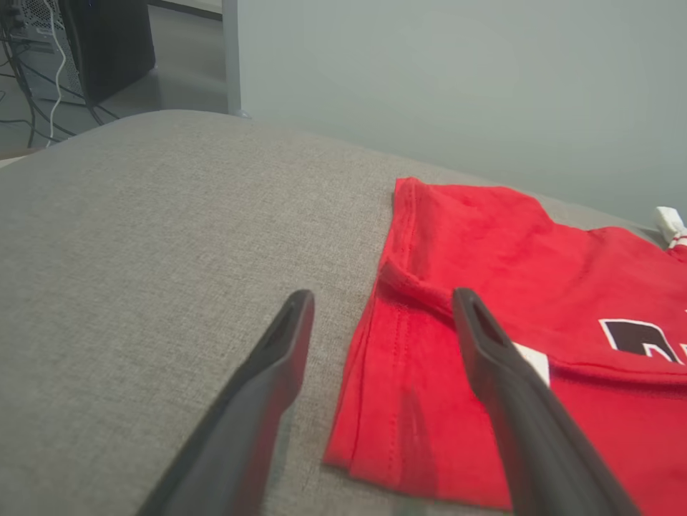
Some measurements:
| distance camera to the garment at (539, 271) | 21.6 centimetres. |
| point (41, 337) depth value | 16.2 centimetres. |
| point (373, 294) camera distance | 18.1 centimetres. |
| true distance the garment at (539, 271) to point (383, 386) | 14.5 centimetres. |
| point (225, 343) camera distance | 16.4 centimetres. |
